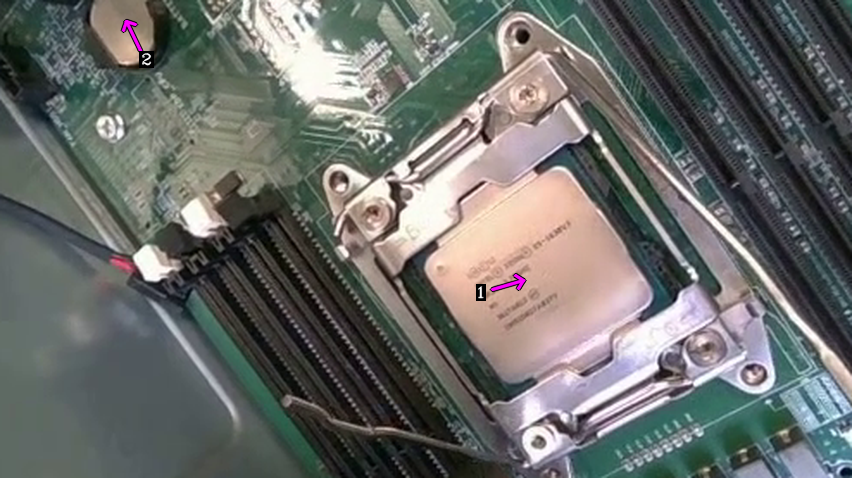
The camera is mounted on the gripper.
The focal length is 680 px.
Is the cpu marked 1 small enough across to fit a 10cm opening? Yes.
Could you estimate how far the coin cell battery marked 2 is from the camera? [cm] It's about 17.3cm away.
